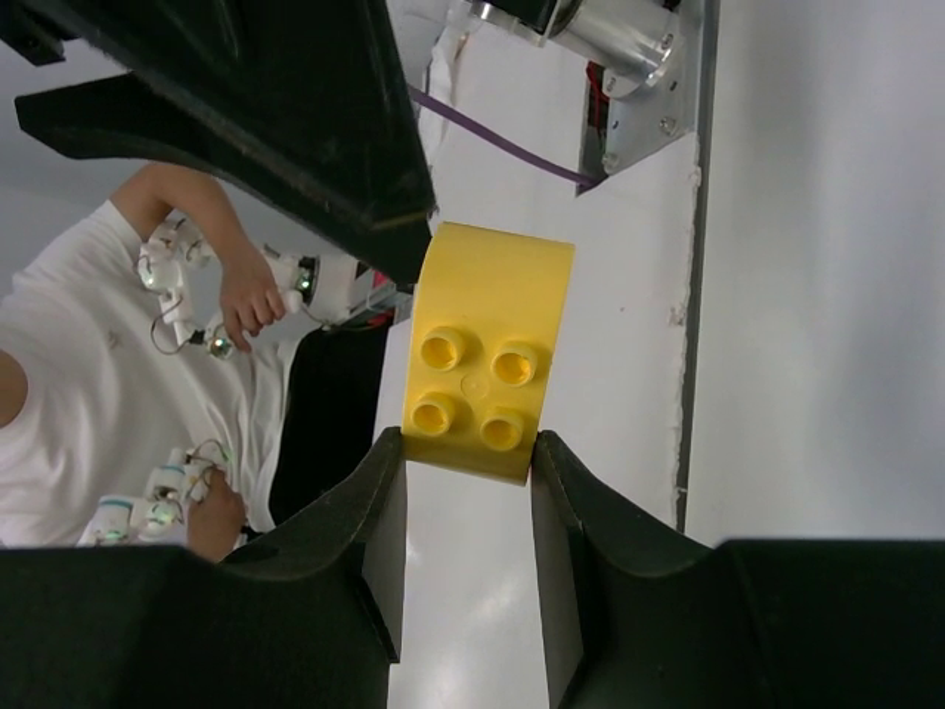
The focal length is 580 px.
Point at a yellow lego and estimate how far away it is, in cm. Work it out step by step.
Location: (493, 287)
Edges: (454, 468), (503, 234)
Span in pixels = √((503 - 454)² + (468 - 234)²) = 239 px
Physical span ≈ 5.5 cm
Depth = focal length × physical span / span in pixels = 580 × 5.5 / 239 = 13.3 cm
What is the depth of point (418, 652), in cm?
59.6
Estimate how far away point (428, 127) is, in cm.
87.1
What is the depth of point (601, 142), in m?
0.460
